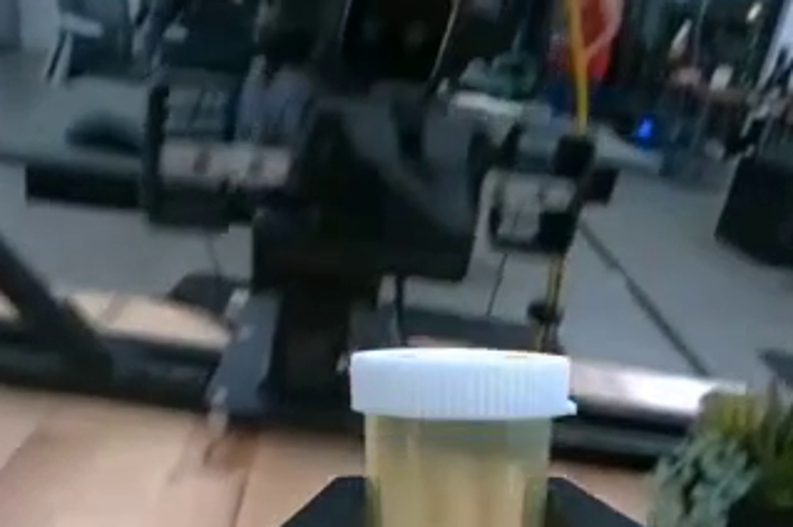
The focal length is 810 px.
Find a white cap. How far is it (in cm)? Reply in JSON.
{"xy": [433, 386], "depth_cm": 8.7}
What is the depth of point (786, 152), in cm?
458.9
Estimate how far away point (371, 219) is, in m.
0.293
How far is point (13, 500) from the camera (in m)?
0.431
